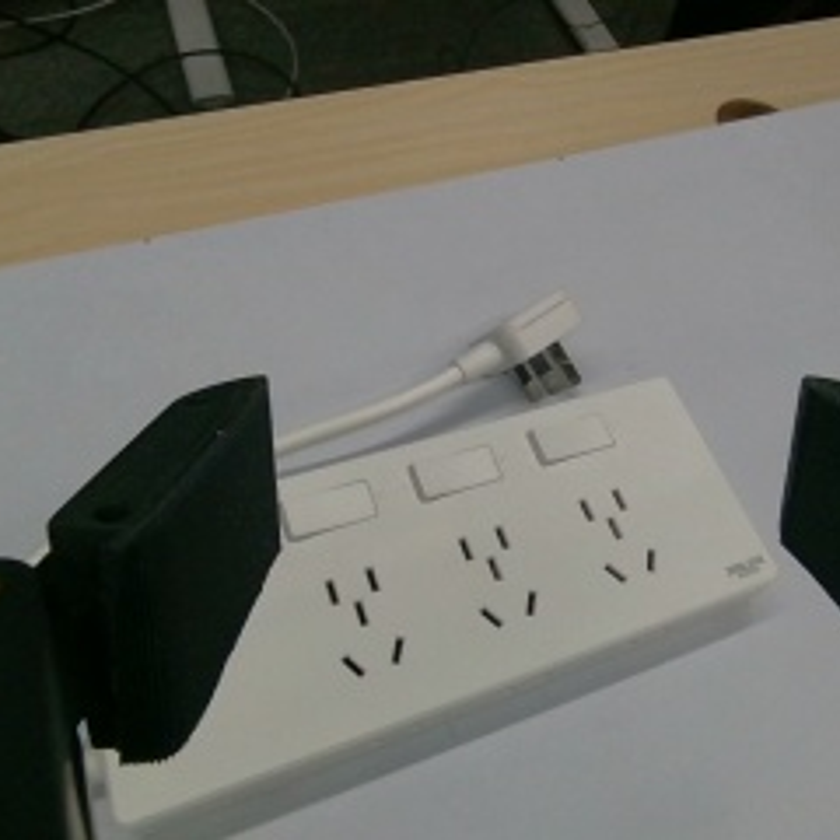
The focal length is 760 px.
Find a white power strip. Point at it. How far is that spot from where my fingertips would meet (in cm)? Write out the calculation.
Where the fingertips would meet: at (551, 433), depth ≈ 11.2 cm
White power strip: at (523, 554), depth ≈ 24.5 cm
Ahead = object depth - fingertip depth = 24.5 - 11.2 = 13.3 cm
Right of the fingertips ≈ 0.3 cm
Down from the fingertips ≈ 4.1 cm
Total distance = √(ahead² + right² + down²) = √(13.3² + 0.3² + 4.1²) = 13.9 cm
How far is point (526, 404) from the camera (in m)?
0.303
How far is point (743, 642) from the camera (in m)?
0.265
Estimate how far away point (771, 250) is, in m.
0.365
